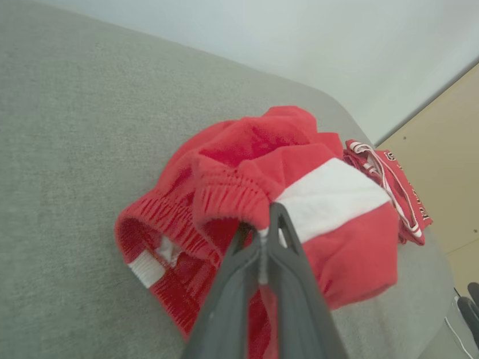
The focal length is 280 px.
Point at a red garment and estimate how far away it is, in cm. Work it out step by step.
Position in the image: (376, 163)
Edge pixels: (358, 141), (424, 240)
Size in pixels = √((424 - 358)² + (240 - 141)²) = 119 px
Physical size ≈ 16.1 cm
Depth = focal length · physical size / size in pixels = 280 · 16.1 / 119 = 37.9 cm
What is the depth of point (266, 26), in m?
0.572
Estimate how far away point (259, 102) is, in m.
0.376
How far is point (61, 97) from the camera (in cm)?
20.0
